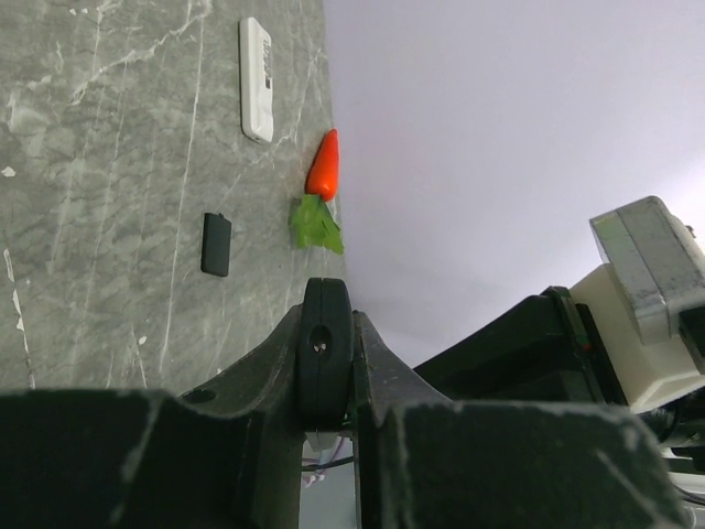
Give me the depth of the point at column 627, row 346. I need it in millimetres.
169 millimetres

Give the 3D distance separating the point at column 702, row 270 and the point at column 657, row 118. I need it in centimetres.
68.5 centimetres

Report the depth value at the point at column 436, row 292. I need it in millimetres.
802 millimetres

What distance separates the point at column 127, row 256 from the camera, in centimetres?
31.2 centimetres

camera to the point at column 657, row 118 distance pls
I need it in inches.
26.1 inches

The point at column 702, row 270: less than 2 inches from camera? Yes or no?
no

